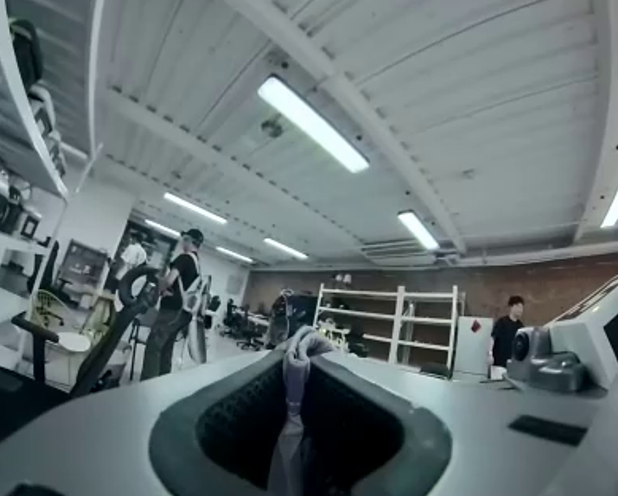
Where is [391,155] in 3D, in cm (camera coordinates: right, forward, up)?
(80.1, 215.4, 88.2)

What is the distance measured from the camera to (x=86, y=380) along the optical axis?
49.0cm

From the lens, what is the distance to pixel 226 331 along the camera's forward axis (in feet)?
17.69

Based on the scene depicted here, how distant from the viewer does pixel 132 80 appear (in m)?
1.79

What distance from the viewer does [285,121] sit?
2213 millimetres

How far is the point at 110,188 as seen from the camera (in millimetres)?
3925

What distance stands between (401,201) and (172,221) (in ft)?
15.04

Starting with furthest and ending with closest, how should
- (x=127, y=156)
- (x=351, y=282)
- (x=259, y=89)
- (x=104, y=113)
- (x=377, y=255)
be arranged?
(x=351, y=282), (x=377, y=255), (x=127, y=156), (x=104, y=113), (x=259, y=89)

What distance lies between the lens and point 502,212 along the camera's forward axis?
111.16 inches

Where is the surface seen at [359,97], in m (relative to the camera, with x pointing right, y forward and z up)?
(0.430, 1.731, 1.213)

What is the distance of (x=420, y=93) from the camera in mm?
1622

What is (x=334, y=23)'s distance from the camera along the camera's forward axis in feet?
4.03

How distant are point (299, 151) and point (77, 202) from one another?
4.57 m

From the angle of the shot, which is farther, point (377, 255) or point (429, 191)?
point (377, 255)

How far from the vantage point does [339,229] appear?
4.53 meters

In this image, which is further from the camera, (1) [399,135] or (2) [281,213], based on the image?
(2) [281,213]

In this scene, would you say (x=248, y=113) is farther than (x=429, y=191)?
No

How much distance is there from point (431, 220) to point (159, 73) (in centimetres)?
397.1

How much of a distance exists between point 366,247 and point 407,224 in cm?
181.0

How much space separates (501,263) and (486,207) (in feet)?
4.80

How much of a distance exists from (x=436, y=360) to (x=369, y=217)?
8.928 ft

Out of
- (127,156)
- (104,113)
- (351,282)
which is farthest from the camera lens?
(351,282)

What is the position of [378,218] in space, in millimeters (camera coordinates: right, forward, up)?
(1150, 3861, 476)
